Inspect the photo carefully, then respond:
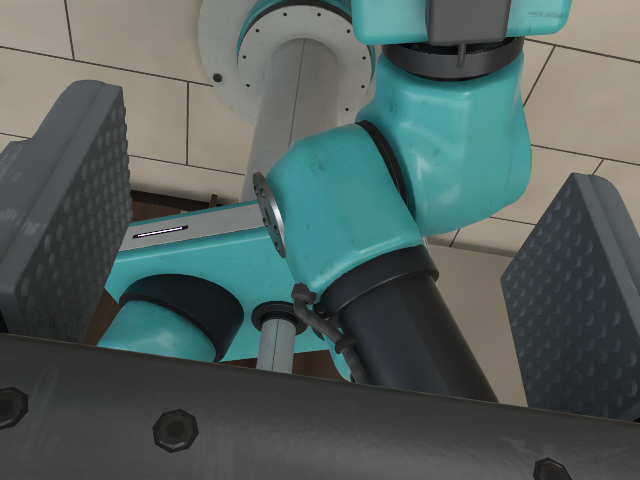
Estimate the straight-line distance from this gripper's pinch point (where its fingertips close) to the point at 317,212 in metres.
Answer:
0.148

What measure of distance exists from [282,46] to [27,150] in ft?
4.101

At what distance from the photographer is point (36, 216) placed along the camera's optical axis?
0.086 meters

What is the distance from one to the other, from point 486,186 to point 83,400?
27.2cm

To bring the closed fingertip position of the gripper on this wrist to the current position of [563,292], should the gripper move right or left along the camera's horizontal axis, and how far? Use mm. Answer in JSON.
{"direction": "right", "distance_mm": 46}

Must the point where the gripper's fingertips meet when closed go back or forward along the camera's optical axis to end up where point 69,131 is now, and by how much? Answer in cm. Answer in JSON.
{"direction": "back", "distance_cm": 3.2}

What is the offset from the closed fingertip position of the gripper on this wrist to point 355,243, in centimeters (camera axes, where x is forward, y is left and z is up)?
(13.5, -1.3, -1.2)

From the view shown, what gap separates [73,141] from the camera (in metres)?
0.098

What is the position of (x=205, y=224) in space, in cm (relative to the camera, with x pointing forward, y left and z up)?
(79.3, 16.1, 2.2)

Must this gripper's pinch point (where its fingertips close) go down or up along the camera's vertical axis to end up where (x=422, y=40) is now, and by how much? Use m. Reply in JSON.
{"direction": "up", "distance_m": 0.081}

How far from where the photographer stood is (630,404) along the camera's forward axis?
92 mm

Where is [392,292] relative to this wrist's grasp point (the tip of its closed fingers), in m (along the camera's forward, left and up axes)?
(0.137, -0.030, -0.035)

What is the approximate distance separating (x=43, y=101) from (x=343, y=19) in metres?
0.909

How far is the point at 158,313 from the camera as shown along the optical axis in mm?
787

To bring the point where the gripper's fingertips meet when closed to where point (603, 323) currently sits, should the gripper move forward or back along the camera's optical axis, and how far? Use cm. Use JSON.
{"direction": "back", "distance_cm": 2.9}

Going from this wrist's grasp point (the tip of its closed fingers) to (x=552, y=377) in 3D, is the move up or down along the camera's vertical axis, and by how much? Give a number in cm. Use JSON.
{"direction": "down", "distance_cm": 3.8}

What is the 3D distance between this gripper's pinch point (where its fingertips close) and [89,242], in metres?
0.055

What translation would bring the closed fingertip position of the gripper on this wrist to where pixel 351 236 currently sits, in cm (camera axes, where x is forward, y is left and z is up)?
(13.7, -1.1, -0.9)

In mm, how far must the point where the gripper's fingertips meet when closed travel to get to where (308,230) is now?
151

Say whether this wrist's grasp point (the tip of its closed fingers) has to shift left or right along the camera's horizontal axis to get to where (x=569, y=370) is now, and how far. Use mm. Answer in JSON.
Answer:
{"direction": "right", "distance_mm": 45}
